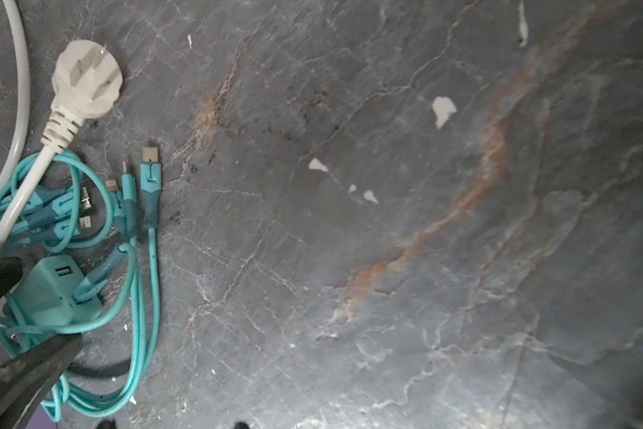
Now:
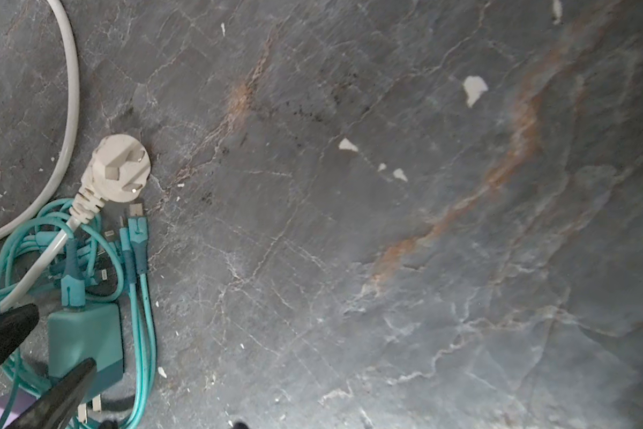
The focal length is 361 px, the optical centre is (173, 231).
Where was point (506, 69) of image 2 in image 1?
[474, 90]
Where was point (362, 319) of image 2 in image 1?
[334, 345]
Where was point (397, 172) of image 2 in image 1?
[367, 194]
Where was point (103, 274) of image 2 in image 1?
moved
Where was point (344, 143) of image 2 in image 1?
[314, 163]
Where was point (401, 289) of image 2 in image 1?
[373, 315]
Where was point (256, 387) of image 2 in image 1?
[228, 414]
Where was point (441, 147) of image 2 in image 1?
[411, 169]
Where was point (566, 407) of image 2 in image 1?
out of view
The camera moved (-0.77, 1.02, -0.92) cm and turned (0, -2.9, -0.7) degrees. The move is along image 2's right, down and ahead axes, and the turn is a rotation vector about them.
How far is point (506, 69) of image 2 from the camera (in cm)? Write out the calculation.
Match in image 1: (474, 90)
Lens distortion: small, but non-square pixels can throw off triangulation
Estimated depth ≈ 13.6 cm
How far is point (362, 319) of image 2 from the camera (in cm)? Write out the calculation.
Match in image 1: (334, 345)
Lens distortion: small, but non-square pixels can throw off triangulation
Estimated depth ≈ 16.3 cm
